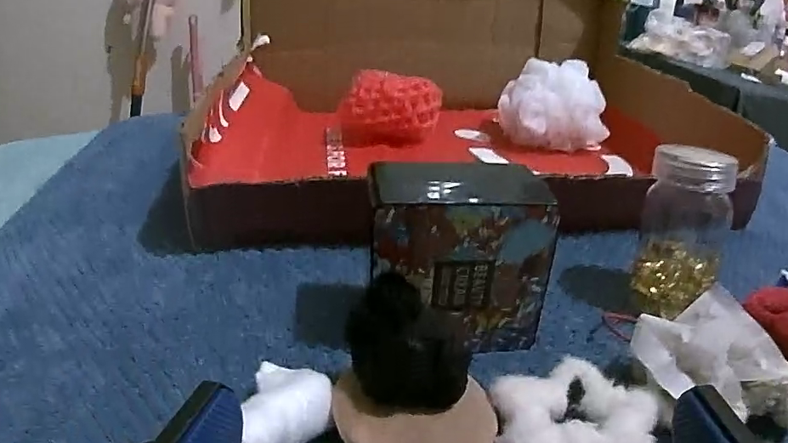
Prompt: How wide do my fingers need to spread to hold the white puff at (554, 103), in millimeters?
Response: 91mm.

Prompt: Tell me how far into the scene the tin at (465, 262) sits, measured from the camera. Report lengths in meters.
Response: 0.188m.

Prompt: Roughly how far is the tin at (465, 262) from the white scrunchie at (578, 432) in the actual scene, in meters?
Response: 0.072m.

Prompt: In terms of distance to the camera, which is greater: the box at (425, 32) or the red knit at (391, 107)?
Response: The box.

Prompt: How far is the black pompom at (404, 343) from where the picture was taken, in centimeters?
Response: 14.6cm.

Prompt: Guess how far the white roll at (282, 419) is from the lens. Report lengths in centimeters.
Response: 13.8cm.

